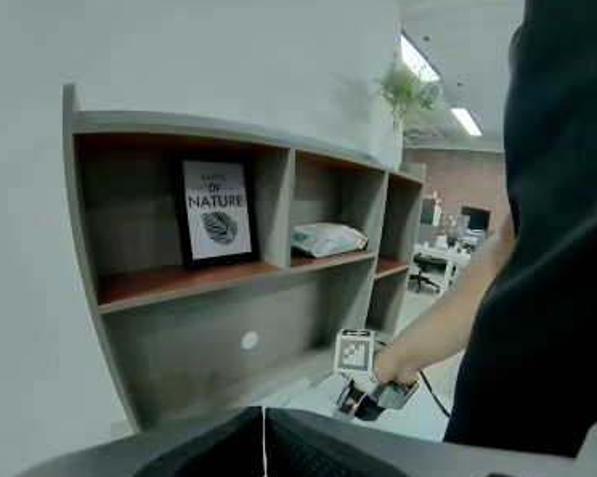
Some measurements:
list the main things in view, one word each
shelf, frame, pack, plant, arm, marker, chair, lights, gripper
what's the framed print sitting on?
the reddish-brown shelf, left compartment
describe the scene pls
A grey desktop shelf unit with reddish-brown shelf surfaces stands against a pale wall, with a person's arm and a device with a black-and-white marker cube in front of it and an office in the background.
Estimate the depth separation of the spot at (x=228, y=216) relative to the spot at (x=172, y=461).
40.3 centimetres
Check whether the distance from the camera to the pack at (x=328, y=241) is below 40 centimetres. True or false?
false
